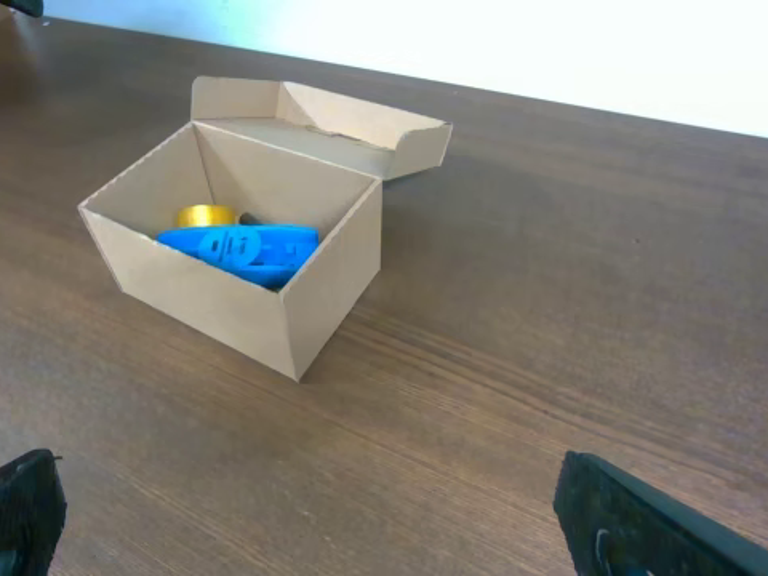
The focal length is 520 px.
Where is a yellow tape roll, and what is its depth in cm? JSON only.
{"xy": [207, 215], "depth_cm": 46.7}
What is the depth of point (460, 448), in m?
0.35
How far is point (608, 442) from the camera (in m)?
0.35
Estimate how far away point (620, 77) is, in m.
0.58
